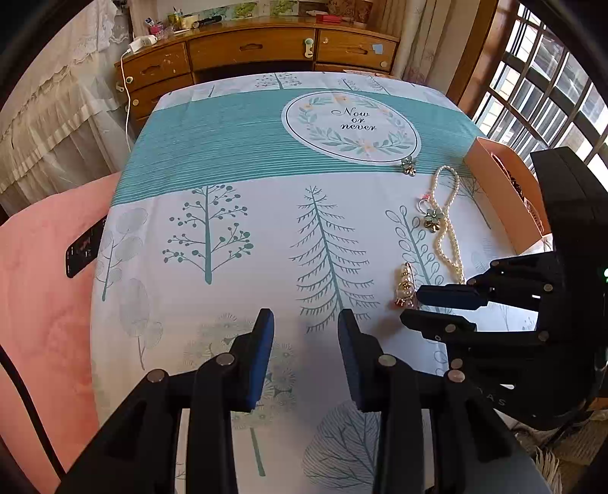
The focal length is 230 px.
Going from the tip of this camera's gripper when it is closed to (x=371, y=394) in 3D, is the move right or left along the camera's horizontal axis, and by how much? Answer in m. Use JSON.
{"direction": "right", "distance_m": 0.023}

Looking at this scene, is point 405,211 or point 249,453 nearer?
point 249,453

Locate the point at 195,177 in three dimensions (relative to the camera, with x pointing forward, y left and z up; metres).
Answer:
(0.225, 0.117, 0.087)

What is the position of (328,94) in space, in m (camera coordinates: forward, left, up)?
(0.325, -0.045, 0.278)

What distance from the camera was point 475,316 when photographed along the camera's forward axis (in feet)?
0.56

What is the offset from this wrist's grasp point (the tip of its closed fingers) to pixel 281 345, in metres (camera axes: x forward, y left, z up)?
(0.029, 0.015, -0.028)

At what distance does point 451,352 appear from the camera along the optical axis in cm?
10.5

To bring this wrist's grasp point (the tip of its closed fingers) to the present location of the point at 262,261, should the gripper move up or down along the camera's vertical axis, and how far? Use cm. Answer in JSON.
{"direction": "up", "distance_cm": 3.2}

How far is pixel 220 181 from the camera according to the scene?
0.22m

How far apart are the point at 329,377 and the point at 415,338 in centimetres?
7.6

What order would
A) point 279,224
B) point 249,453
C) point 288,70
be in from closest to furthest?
point 249,453, point 279,224, point 288,70

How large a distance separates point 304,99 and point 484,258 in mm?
339

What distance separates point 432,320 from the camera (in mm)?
135

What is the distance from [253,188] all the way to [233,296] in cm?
10.9

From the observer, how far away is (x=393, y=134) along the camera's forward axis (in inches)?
11.06

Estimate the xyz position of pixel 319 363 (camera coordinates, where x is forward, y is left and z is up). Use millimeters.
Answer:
(155, -12, -75)

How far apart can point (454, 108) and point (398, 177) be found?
37.8 cm

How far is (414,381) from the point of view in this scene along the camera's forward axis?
0.206ft

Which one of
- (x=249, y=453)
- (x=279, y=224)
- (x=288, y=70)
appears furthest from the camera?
(x=288, y=70)

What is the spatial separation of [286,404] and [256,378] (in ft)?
0.29

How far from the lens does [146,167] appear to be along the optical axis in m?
0.23

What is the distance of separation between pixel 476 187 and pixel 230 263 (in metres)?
0.33

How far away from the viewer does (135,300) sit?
0.16 metres

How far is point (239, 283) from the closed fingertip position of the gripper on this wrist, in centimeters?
6.9

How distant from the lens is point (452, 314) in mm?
173

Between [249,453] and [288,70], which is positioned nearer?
[249,453]

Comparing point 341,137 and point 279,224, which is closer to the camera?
point 279,224
